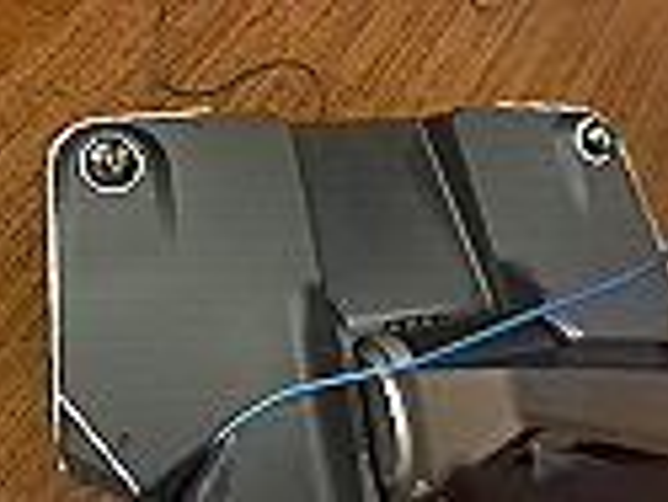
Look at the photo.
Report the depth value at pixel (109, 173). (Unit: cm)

About 41.3 cm.

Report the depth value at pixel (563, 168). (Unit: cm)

About 57.8 cm.

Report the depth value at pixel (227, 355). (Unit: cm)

About 39.9 cm.

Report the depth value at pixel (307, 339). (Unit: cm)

About 41.2 cm.

